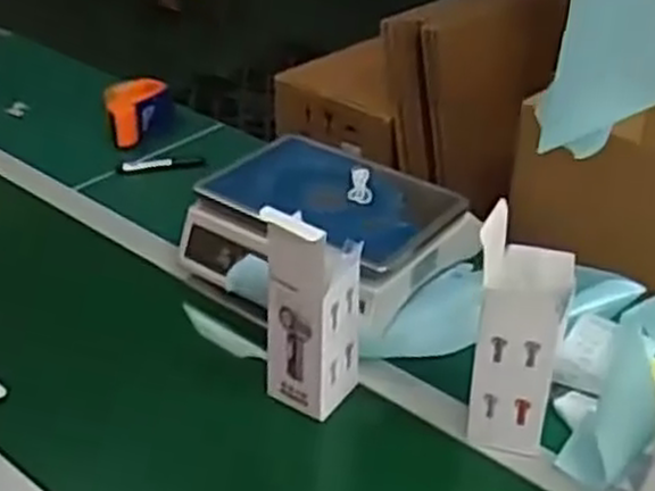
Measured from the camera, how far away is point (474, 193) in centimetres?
197.6

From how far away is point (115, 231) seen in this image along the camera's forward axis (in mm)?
1174

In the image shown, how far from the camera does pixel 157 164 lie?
1312mm

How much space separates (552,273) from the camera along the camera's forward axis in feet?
2.591

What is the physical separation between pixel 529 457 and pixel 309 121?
1407 mm

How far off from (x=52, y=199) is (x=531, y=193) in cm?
65.1

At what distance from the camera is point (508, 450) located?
2.795 ft

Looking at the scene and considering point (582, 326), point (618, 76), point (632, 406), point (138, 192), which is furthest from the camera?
point (138, 192)

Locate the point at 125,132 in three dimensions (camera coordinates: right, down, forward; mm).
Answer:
(-308, -172, 1345)

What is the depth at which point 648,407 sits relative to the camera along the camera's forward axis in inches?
30.90

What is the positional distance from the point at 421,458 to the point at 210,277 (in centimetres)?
33.8

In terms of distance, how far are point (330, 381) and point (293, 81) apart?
1355 millimetres

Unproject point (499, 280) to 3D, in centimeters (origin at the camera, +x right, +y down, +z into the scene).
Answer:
(15.1, 3.0, 76.8)

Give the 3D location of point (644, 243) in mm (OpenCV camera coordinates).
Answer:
(396, -2, 1090)

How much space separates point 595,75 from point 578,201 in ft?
2.332

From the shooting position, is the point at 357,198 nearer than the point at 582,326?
No

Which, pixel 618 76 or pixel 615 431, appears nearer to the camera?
pixel 618 76

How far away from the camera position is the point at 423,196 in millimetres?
1056

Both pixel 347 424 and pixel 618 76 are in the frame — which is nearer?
pixel 618 76

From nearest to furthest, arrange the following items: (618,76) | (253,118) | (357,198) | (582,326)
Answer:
(618,76), (582,326), (357,198), (253,118)

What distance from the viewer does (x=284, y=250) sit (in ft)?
2.657

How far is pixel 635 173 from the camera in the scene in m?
1.086

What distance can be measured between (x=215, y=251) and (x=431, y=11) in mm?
1035
